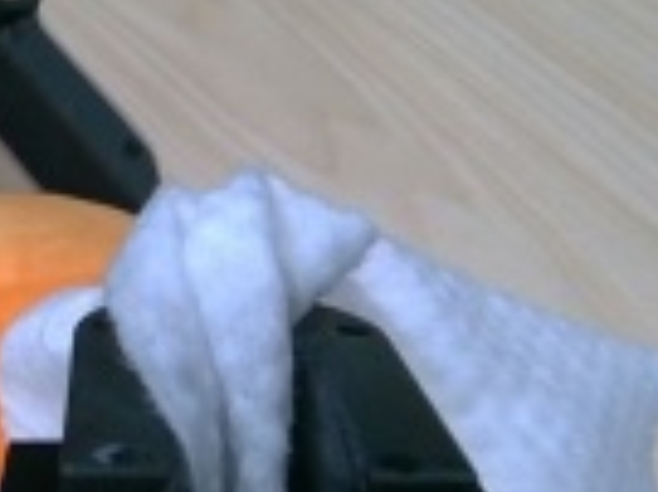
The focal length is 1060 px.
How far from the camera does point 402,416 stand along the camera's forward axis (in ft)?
0.266

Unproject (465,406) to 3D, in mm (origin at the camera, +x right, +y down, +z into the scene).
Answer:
(12, 15, 104)

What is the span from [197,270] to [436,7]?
0.276 m

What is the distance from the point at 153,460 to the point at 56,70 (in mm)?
107

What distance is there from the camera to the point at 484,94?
12.61 inches

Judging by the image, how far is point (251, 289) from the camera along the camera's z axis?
87 millimetres

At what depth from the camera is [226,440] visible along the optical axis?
0.084 metres

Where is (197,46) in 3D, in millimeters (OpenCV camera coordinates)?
(-42, -62, 333)

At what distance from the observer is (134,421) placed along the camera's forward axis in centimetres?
7.7

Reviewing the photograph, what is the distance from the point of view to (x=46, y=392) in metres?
0.090

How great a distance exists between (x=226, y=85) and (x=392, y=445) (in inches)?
10.01

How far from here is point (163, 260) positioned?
0.282 ft

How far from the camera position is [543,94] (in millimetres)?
321

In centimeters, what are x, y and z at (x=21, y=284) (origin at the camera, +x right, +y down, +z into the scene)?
(-3.2, 0.4, 10.8)

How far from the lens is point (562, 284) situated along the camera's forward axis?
0.272m

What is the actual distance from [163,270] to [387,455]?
0.079ft

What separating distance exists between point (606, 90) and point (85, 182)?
19.7 centimetres
